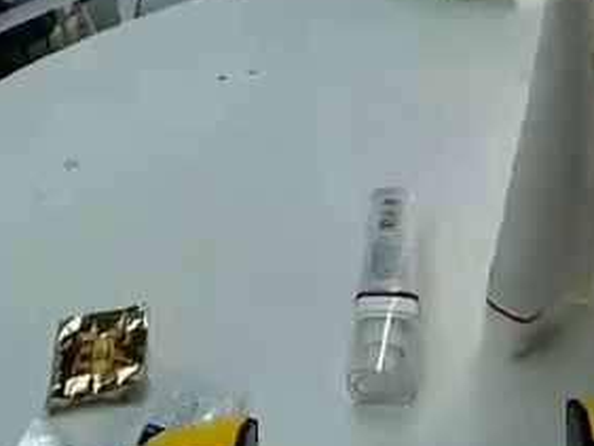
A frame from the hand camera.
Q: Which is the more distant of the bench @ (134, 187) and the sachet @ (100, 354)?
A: The bench.
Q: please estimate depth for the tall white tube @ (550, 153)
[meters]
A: 0.115 m.
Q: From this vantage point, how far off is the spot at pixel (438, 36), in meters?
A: 0.554 m.
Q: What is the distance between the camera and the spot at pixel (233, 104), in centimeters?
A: 44.0 cm.
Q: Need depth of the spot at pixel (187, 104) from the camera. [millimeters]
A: 458 mm.
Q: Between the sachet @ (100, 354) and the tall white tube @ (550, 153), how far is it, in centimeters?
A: 23.3 cm.
